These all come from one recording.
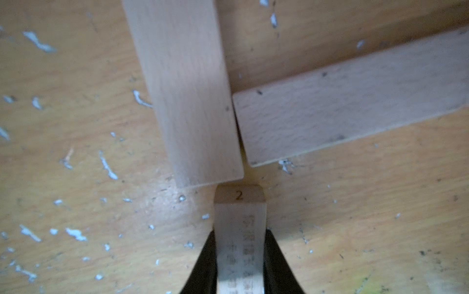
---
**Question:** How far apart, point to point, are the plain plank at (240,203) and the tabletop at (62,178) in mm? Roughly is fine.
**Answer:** 90

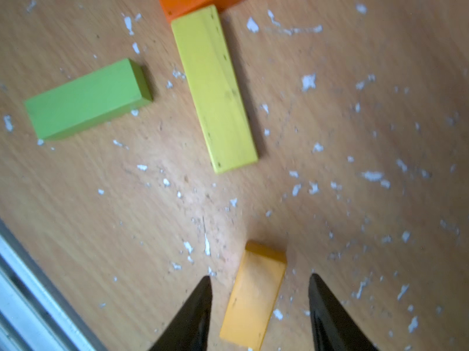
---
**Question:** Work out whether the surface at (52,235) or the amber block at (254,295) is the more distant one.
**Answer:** surface at (52,235)

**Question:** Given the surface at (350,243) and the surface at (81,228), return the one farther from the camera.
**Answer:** surface at (81,228)

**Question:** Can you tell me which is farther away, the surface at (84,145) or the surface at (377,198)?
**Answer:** surface at (84,145)

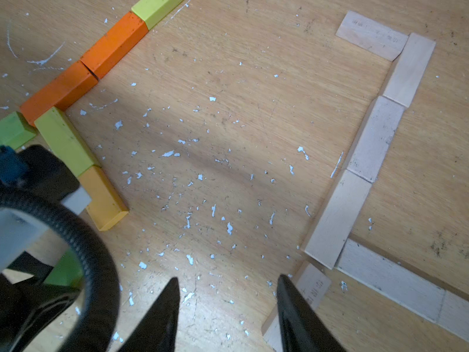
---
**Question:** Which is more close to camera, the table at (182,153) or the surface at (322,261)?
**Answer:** surface at (322,261)

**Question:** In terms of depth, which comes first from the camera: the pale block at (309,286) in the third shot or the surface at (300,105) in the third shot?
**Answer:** pale block at (309,286) in the third shot

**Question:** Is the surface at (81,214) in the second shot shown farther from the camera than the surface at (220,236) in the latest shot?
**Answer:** no

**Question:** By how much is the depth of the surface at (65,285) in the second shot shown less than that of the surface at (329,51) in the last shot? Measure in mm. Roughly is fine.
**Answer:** 90

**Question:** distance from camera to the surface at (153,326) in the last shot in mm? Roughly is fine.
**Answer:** 64

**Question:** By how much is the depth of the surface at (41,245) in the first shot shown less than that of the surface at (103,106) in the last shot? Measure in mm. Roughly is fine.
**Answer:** 142

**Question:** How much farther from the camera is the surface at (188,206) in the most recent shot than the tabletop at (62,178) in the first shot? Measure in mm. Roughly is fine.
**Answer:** 129

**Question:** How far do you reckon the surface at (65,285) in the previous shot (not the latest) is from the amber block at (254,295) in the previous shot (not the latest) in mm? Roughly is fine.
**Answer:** 145

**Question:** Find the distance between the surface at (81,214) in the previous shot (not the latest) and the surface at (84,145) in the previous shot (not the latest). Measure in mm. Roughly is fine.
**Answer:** 47

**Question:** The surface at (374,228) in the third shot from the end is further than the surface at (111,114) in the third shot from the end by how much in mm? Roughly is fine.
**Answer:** 24

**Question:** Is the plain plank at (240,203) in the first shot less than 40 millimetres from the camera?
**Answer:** no

